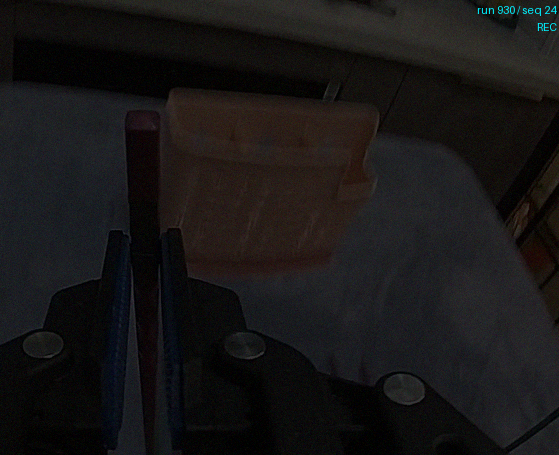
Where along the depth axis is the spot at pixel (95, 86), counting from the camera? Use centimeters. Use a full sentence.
The spot at pixel (95, 86) appears at a camera distance of 80.6 centimeters.
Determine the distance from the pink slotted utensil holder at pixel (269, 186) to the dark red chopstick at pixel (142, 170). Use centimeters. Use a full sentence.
The estimated distance from the dark red chopstick at pixel (142, 170) to the pink slotted utensil holder at pixel (269, 186) is 29.1 centimeters.
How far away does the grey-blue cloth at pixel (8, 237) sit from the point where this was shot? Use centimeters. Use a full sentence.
The estimated depth of the grey-blue cloth at pixel (8, 237) from the camera is 40.4 centimeters.
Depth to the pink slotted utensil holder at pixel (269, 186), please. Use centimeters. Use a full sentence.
In camera coordinates, the pink slotted utensil holder at pixel (269, 186) has a depth of 39.4 centimeters.
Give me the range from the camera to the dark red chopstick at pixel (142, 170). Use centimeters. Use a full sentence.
Along the camera's viewing axis, the dark red chopstick at pixel (142, 170) is 10.5 centimeters out.
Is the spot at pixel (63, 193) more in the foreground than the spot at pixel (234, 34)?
yep
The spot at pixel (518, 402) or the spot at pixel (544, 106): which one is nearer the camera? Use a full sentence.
Looking at the spot at pixel (518, 402) and the spot at pixel (544, 106), the camera sits closer to the spot at pixel (518, 402).
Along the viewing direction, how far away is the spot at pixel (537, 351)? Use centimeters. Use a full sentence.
The spot at pixel (537, 351) has a depth from the camera of 52.0 centimeters.
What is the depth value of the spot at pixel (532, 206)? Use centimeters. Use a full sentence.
From the lens, the spot at pixel (532, 206) is about 131.1 centimeters away.
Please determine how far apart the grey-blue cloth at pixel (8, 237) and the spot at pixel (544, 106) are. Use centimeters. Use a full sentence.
The distance separating the grey-blue cloth at pixel (8, 237) and the spot at pixel (544, 106) is roughly 117.1 centimeters.
